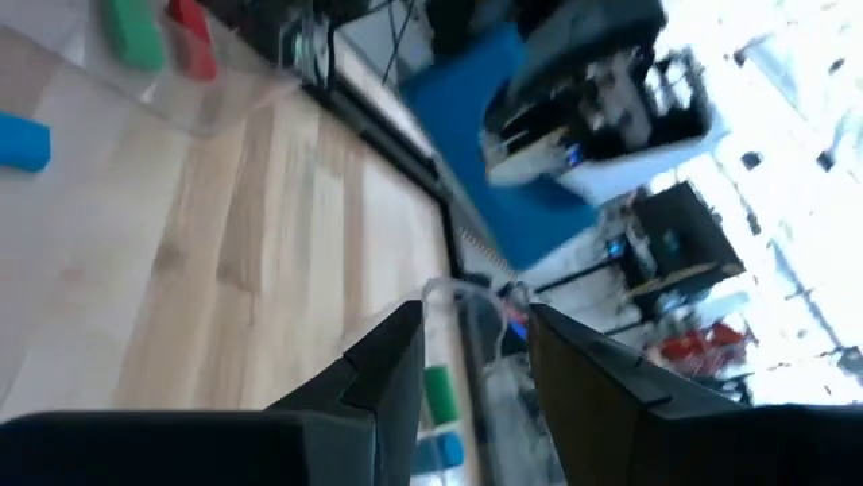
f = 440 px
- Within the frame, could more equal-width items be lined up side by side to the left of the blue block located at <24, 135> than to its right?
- no
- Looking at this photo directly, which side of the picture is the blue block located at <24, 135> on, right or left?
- left
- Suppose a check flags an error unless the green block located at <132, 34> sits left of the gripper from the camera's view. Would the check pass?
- yes
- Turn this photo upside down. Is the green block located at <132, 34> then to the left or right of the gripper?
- right
